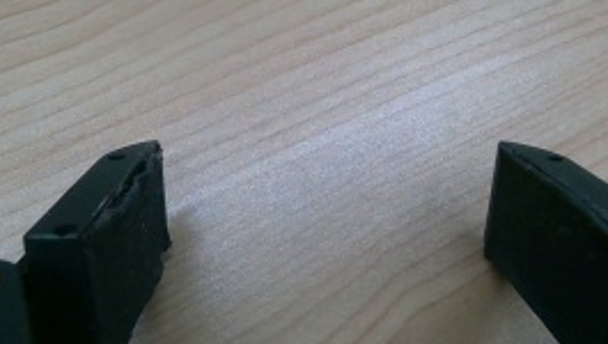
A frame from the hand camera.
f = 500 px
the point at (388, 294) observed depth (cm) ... 10.3
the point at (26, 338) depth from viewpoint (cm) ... 5.5
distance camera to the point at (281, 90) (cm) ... 12.5
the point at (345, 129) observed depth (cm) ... 12.0
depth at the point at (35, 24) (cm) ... 13.1
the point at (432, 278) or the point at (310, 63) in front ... point at (432, 278)
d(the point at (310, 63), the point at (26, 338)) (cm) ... 9.4
